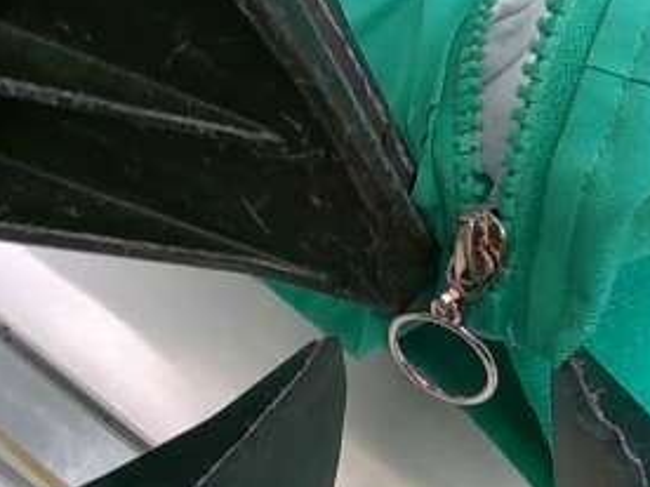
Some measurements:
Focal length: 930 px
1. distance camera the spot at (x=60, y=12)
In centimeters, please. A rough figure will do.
The camera is separated from the spot at (x=60, y=12) by 13 centimeters.
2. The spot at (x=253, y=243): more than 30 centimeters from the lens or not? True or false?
False.
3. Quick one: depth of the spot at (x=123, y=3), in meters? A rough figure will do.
Seen from the camera, the spot at (x=123, y=3) lies at a depth of 0.13 meters.
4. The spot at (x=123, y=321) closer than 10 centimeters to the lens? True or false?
False.
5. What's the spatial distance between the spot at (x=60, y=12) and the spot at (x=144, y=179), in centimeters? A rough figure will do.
A straight line from the spot at (x=60, y=12) to the spot at (x=144, y=179) would be 3 centimeters long.
